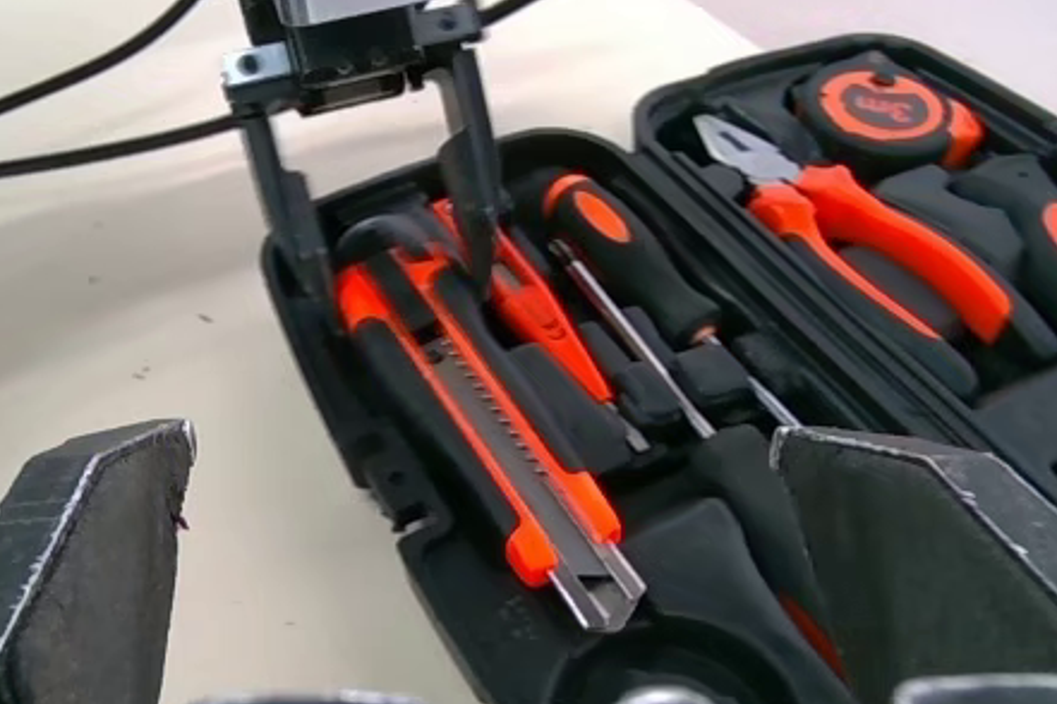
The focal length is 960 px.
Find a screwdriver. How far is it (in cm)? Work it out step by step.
Position in the image: (729, 458)
Edges: (691, 462), (745, 427)
Span in the image = √((745 - 691)² + (462 - 427)²) = 64 px
Real span ≈ 1.8 cm
Distance = focal length × real span / span in the image = 960 × 1.8 / 64 = 27.0 cm
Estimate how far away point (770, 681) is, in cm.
22.3
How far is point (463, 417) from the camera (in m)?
0.263
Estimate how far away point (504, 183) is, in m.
0.355
